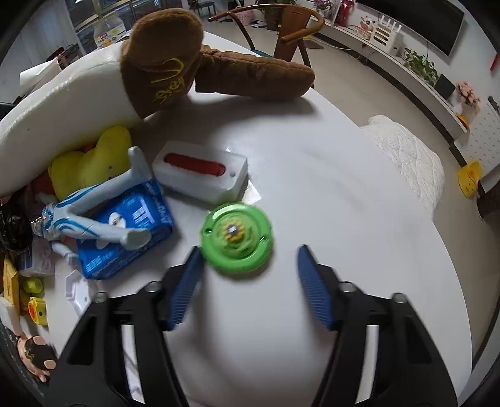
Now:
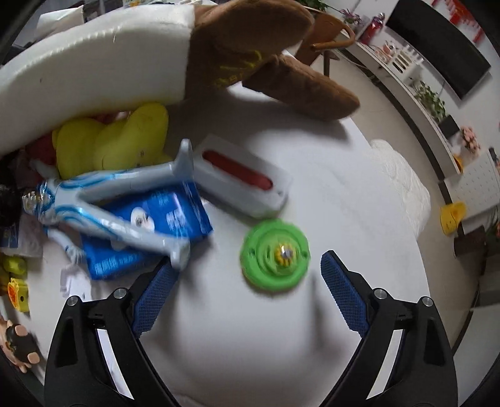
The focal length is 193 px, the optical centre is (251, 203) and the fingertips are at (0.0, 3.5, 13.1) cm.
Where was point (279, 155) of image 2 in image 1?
[238, 142]
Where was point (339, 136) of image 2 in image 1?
[306, 112]
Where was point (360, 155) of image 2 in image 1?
[333, 124]
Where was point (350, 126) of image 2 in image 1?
[318, 100]
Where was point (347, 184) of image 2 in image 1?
[320, 155]
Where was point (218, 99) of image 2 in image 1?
[183, 109]
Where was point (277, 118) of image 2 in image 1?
[237, 111]
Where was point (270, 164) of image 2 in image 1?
[226, 152]
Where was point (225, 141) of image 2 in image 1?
[184, 143]
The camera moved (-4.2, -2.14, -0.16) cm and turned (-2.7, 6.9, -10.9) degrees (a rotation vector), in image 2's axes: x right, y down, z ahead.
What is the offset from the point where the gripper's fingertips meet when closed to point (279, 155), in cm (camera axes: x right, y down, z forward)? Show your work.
Match in image 1: (238, 142)
Lens distortion: small
Without the rotation = (238, 142) rotated by (2.7, -6.9, 10.9) degrees = (227, 127)
Parallax in x = 227 - 279 = -52 px
Pixels from centre = 227 - 251 = -24 px
Depth = (focal length * move right - pixels from centre * move ahead) / parallax = (193 * (-4.2) - (-24) * (-0.16)) / (-52) = (-810.6 - 3.84) / (-52) = -814.44 / (-52) = 15.7 cm
Right of the camera ≈ 2.4 cm
Down from the camera ≈ -4.0 cm
From the fingertips = (right, down, depth) - fingertips = (2.4, -4.0, 15.7) - (0.0, 3.5, 13.1) = (2.4, -7.5, 2.6) cm
Between the fingers? no
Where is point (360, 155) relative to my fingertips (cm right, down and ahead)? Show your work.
Match in image 1: (333, 124)
Lens distortion: too large to triangulate
Depth ≈ 18.0 cm
Right of the camera ≈ 11.9 cm
Down from the camera ≈ -5.2 cm
From the fingertips = (right, down, depth) - fingertips = (11.9, -5.2, 18.0) - (0.0, 3.5, 13.1) = (11.9, -8.7, 4.9) cm
Between the fingers? no
